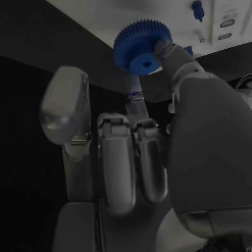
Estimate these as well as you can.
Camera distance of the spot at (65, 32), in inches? Looks like 6.5 inches.
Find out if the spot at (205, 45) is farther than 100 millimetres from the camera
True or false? True
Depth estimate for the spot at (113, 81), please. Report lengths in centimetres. Roughly 35.5 centimetres from the viewpoint.
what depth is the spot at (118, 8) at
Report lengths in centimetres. It's 13.4 centimetres away.
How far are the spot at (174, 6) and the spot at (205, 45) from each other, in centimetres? It comes to 12.9 centimetres.
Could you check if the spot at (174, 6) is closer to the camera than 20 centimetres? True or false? True
